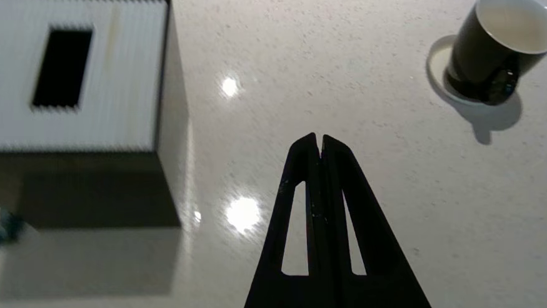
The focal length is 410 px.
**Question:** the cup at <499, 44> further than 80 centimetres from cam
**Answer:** nope

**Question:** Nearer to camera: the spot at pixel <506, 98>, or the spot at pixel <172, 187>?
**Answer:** spot at pixel <172, 187>

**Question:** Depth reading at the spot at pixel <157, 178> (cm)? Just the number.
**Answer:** 28.7

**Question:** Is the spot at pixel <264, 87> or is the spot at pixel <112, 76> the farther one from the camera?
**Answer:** spot at pixel <264, 87>

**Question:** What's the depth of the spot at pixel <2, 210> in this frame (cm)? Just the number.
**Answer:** 37.2

